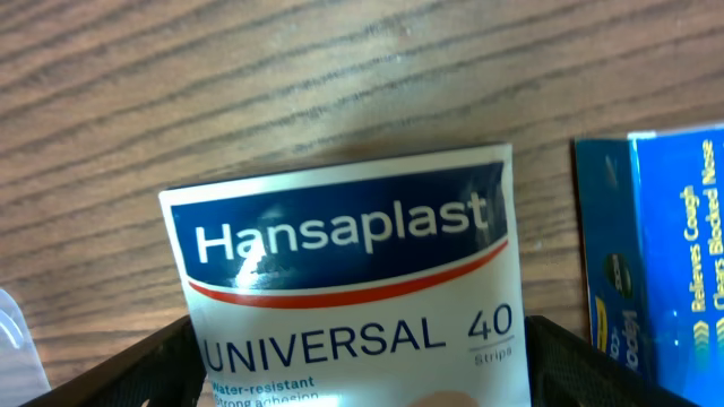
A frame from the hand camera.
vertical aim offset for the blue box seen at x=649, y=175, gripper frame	up 42 mm
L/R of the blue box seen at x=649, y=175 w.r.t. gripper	right
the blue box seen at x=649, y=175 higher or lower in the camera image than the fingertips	higher
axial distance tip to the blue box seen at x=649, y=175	6 mm
